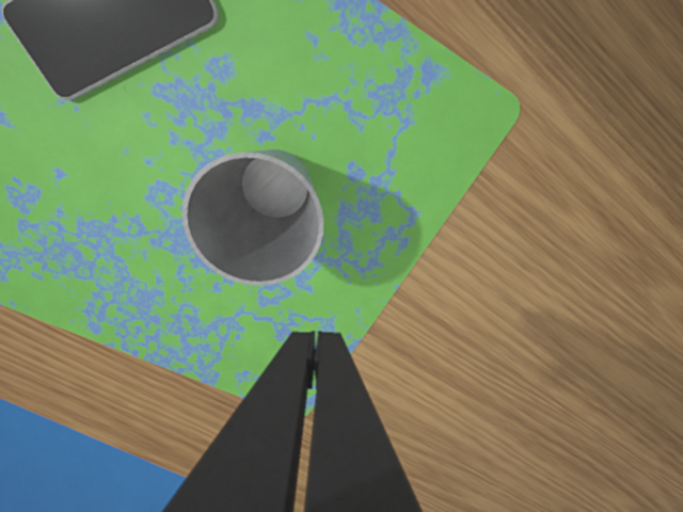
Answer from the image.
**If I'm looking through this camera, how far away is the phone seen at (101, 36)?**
roughly 282 mm

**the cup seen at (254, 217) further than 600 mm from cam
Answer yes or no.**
no

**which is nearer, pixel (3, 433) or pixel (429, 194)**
pixel (429, 194)

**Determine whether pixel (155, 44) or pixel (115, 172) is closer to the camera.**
pixel (155, 44)

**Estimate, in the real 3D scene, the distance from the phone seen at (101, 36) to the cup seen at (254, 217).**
roughly 173 mm

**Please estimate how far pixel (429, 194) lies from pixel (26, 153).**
roughly 353 mm

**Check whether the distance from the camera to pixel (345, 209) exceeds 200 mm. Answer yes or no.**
yes

